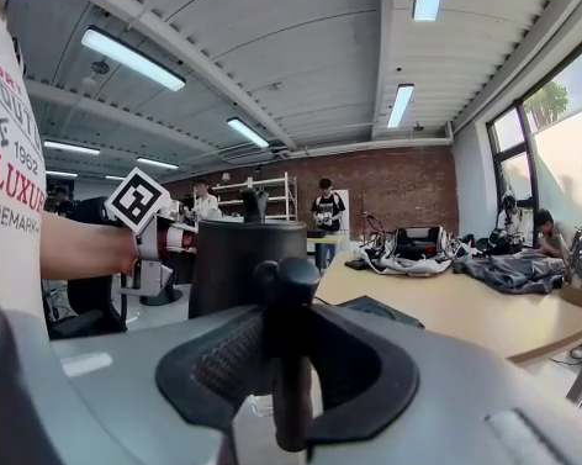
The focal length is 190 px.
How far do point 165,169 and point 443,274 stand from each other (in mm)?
6293

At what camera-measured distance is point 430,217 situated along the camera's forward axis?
3.450 meters

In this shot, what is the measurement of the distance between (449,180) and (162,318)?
211.93 inches

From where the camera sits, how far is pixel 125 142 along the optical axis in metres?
3.106

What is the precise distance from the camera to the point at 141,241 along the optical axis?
187mm

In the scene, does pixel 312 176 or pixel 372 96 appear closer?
pixel 372 96

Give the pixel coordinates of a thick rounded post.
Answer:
(285, 325)

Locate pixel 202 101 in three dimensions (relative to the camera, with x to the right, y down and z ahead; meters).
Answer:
(-1.369, -1.992, 2.307)

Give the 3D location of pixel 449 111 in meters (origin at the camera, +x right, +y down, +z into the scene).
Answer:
(2.965, -2.176, 2.401)

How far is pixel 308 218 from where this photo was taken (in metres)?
4.388

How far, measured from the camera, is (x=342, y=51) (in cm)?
148.4

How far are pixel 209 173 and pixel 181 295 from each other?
3.848m

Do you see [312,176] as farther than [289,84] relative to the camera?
Yes

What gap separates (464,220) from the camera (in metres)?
2.979

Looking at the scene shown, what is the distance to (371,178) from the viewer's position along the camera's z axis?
12.522 feet

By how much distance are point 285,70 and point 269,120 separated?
1198mm

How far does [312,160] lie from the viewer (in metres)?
4.234

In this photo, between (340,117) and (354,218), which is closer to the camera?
(340,117)
